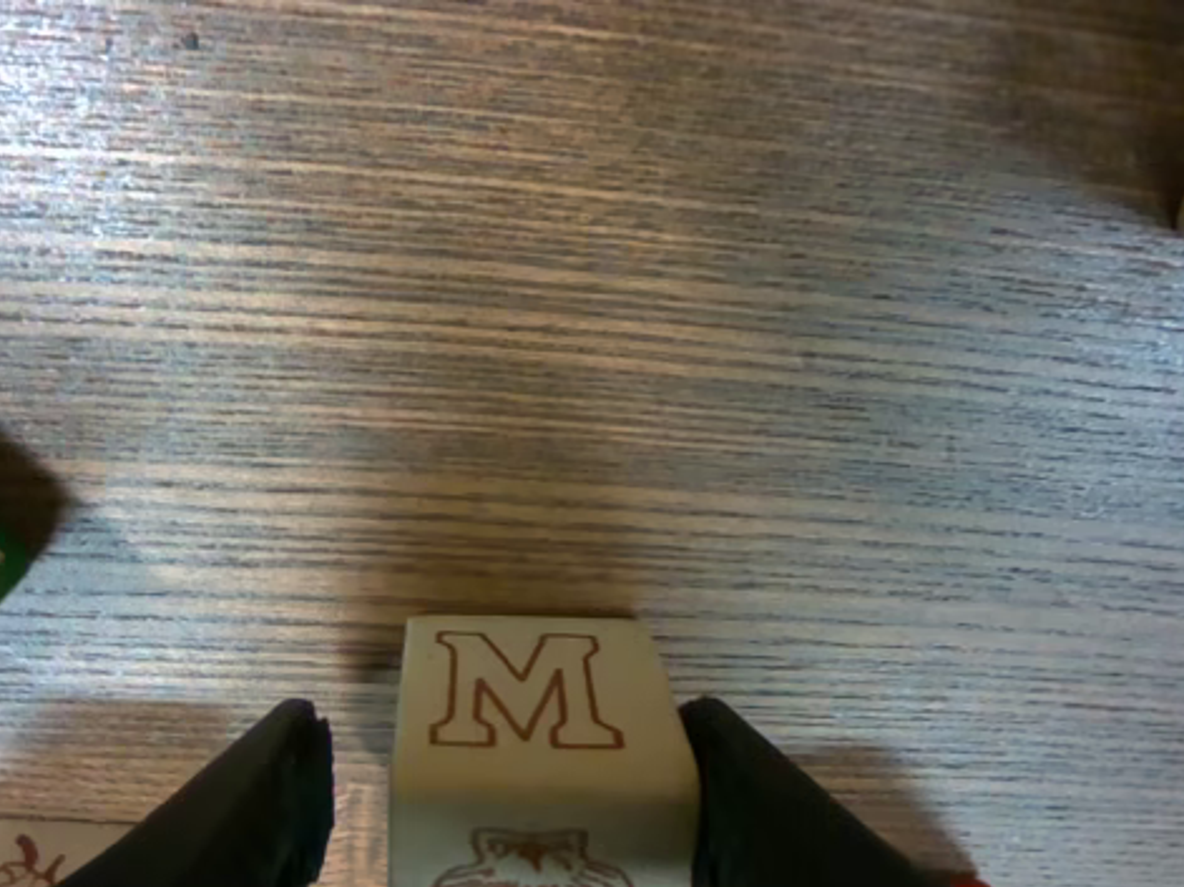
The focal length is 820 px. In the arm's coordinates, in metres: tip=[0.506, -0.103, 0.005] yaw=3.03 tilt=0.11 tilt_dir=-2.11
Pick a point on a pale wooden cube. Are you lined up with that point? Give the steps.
Pale wooden cube: at (544, 767)
Spot straight below the gripper: (504, 743)
Error right in the picture ≈ 0.003 m
Error up in the picture ≈ 0.008 m (measured parallel to the ground, though from here the point appears below the landing spot)
Picture right, in the arm's axes = (cos(yaw), sin(yaw)) = (cos(3.03), sin(3.03)) = (-0.994, 0.111)
Picture up, in the arm's axes = (-sin(yaw), cos(yaw)) = (-0.111, -0.994)
Move = error right × picture right + error up × picture up = 0.003 × (-0.994, 0.111) + 0.008 × (-0.111, -0.994) = (-0.004, -0.008) m
New position = tip + move = (0.506, -0.103) + (-0.004, -0.008) = (0.502, -0.111) m
Distance to move = √((-0.004)² + (-0.008)²) = 0.009 m
Lined up (within 0.02 m)? 0.009 < 0.02, so yes
